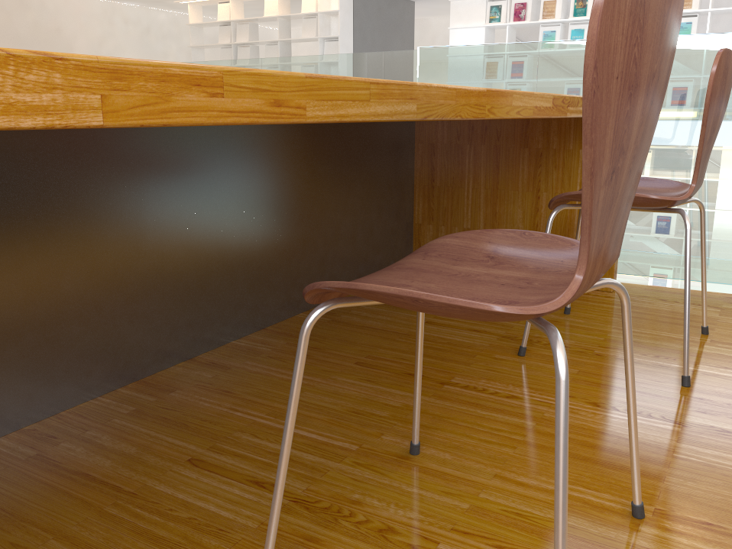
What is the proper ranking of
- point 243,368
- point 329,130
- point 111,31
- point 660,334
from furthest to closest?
point 111,31 > point 329,130 > point 660,334 > point 243,368

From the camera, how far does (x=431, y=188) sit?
2.46 metres

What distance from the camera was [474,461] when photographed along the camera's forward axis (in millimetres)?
1134

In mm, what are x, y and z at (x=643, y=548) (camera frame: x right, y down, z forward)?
(371, 367, 909)

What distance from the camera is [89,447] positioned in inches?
46.4

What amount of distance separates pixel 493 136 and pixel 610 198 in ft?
5.59

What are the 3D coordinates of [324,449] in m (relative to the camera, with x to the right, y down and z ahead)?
(-0.07, 0.30, 1.17)

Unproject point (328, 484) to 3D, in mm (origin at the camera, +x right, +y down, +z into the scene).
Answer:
(-59, 330, 1063)

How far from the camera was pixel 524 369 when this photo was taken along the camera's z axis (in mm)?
1540

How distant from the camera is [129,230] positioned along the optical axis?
1.41m

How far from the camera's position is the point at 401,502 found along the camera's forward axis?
102 centimetres

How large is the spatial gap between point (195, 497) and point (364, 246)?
51.5 inches

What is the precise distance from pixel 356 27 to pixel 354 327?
8623 mm

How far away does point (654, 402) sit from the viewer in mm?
1371

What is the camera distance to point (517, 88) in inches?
91.7

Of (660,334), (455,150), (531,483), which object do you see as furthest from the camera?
(455,150)

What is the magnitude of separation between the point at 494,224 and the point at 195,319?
1177 millimetres

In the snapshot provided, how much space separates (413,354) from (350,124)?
31.8 inches

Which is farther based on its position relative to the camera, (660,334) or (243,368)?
(660,334)

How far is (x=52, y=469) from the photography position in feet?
3.62

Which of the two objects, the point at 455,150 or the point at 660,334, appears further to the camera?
the point at 455,150

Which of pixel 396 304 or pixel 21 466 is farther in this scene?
pixel 21 466

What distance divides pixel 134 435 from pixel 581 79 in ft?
5.83
